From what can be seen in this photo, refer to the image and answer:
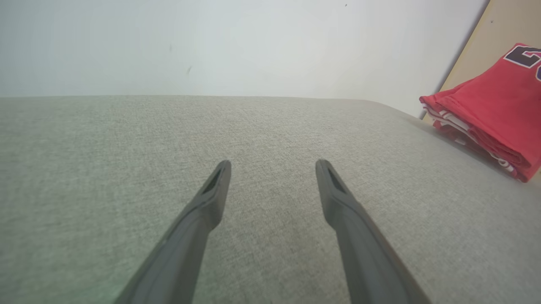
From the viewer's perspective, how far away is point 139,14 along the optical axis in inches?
12.74

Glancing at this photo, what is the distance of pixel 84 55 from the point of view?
314 mm

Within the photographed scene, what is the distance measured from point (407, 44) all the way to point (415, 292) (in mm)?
968

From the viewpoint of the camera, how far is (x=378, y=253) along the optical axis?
61 mm

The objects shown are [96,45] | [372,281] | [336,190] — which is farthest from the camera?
[96,45]

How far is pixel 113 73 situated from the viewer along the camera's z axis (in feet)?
1.15

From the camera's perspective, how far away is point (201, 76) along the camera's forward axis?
1.441 feet

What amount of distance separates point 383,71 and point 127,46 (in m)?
0.81

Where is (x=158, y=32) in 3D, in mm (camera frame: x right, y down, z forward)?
(-197, -225, 353)

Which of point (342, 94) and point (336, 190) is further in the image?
point (342, 94)

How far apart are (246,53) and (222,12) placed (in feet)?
0.31

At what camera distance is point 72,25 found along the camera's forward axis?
286mm

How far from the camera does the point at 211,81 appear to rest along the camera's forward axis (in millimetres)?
457

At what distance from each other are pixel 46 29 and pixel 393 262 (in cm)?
47.2

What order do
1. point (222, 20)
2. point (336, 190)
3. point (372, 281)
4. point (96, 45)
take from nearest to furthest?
1. point (372, 281)
2. point (336, 190)
3. point (96, 45)
4. point (222, 20)

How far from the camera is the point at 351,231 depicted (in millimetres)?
70

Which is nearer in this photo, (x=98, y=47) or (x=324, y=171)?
(x=324, y=171)

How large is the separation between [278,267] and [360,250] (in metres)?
0.09

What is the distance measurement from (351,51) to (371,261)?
711 mm

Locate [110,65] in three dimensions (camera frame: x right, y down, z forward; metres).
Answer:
(-0.273, -0.163, 0.341)

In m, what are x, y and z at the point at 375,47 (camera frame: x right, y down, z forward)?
(0.352, -0.376, 0.671)

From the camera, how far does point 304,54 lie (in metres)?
0.55

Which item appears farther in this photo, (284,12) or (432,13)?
(432,13)
